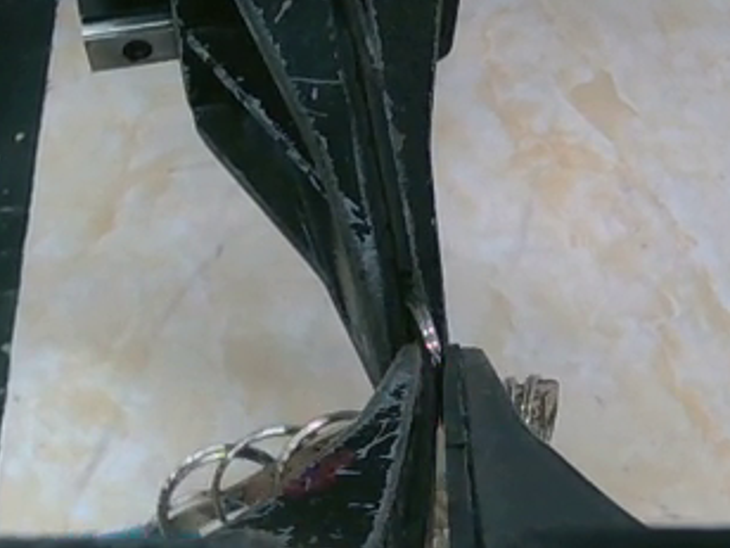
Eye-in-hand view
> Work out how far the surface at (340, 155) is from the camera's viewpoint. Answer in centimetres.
I'd say 15.2 cm.
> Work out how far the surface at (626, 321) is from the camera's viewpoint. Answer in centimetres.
Roughly 36.8 cm.
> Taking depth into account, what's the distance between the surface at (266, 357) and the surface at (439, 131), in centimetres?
roughly 12.9 cm
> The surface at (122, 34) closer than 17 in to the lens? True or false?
true
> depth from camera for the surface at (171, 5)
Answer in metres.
It's roughly 0.178 m from the lens.
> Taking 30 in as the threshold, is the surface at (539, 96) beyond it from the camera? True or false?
false
